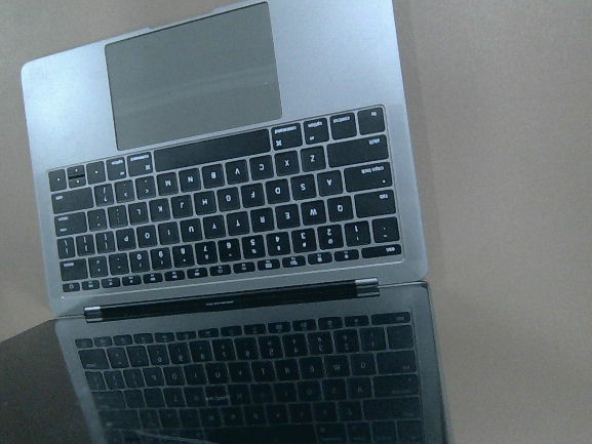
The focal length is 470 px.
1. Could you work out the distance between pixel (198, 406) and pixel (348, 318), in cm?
10.3 cm.
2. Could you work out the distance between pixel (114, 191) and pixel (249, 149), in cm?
11.7 cm.
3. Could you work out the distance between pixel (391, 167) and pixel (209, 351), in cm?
16.6 cm.
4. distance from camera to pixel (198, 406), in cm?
22.3 cm.
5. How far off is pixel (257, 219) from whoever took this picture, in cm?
34.2 cm.
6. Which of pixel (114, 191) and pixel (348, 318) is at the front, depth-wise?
Pixel (348, 318).
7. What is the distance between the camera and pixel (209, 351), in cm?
27.4 cm.
